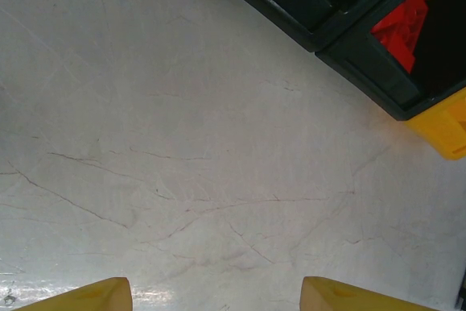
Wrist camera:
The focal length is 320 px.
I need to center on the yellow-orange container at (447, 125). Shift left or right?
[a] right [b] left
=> [a]
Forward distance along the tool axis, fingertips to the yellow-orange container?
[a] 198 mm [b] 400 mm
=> [a]
